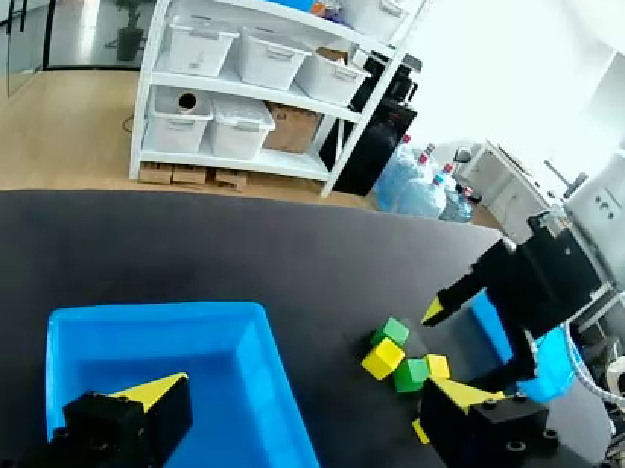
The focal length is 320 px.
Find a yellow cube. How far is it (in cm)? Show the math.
Location: (387, 354)
Endpoints: (370, 373), (398, 345)
Apparent size = √((398 - 370)² + (373 - 345)²) = 40 px
Actual size ≈ 4.3 cm
Distance from the camera = focal length · actual size / apparent size = 320 · 4.3 / 40 = 34.4 cm
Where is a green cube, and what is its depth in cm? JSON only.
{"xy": [409, 374], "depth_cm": 32.0}
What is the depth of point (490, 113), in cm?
248.2
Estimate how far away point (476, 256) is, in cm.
64.8
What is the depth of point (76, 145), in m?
1.372
